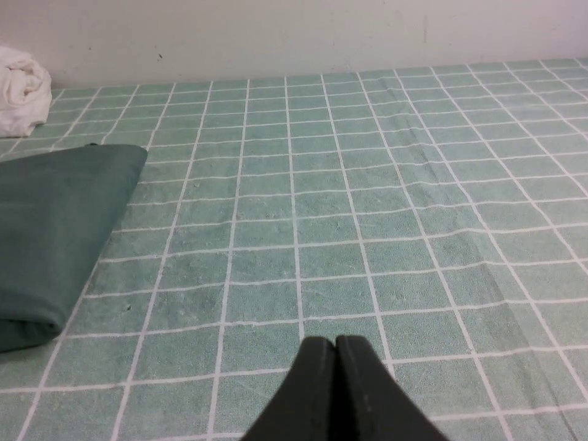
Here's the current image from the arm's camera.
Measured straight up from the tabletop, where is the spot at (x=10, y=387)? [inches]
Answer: 0.0
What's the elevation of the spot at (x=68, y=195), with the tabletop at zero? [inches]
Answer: 1.7
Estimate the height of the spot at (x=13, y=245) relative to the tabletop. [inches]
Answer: 1.9
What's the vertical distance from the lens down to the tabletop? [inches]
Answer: 9.3
